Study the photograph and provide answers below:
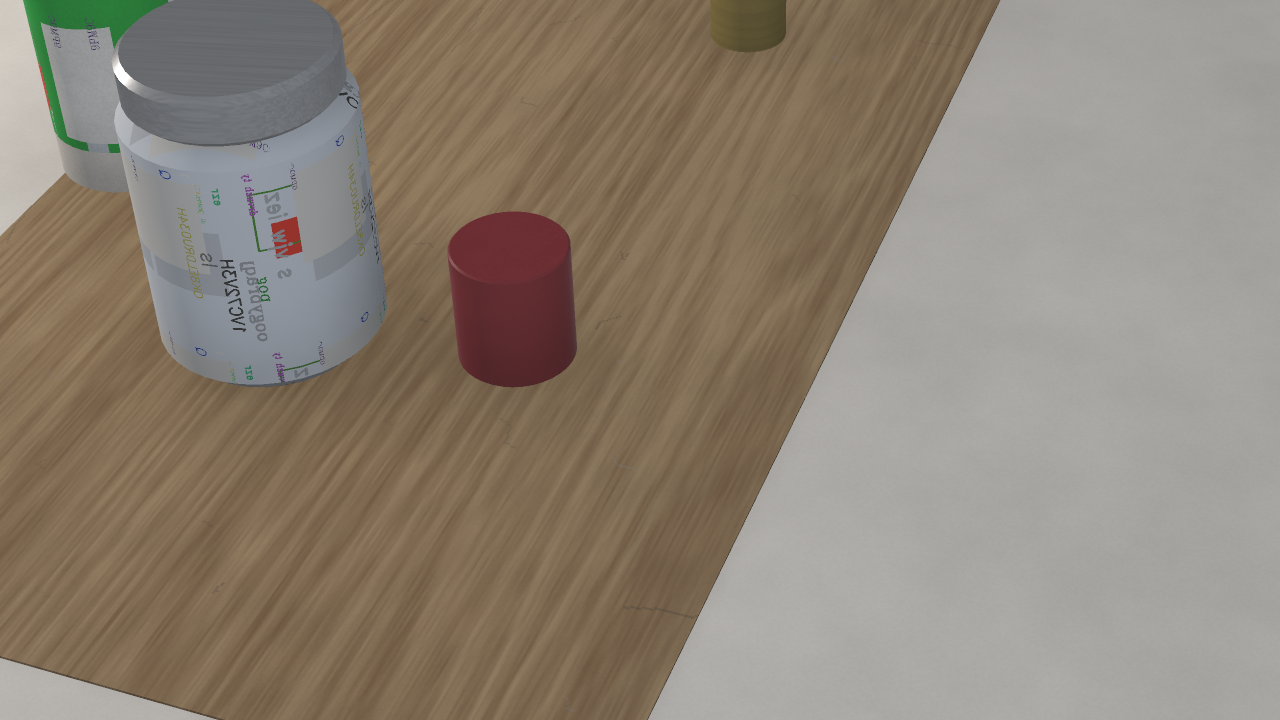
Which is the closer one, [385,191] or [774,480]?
[774,480]

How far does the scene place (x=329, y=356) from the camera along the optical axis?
0.599 meters

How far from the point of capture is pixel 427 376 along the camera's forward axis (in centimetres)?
60.7

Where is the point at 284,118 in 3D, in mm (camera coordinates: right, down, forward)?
(-92, -62, 552)

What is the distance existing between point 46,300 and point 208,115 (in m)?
0.125

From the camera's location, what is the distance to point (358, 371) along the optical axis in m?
0.610

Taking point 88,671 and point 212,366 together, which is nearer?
point 88,671

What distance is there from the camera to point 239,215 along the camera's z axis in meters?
0.561

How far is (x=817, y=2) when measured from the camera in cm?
76.5

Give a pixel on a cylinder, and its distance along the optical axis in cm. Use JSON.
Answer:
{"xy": [513, 298], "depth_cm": 58.2}

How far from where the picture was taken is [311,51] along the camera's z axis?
1.835ft

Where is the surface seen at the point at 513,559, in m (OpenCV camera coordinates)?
(-0.032, 0.051, 0.548)

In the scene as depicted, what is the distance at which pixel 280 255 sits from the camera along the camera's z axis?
0.572 meters

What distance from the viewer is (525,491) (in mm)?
568

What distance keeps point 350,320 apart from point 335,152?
54 millimetres

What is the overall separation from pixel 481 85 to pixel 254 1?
15.6 centimetres

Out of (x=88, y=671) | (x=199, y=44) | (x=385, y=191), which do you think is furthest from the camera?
(x=385, y=191)

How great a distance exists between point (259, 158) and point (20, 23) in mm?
261
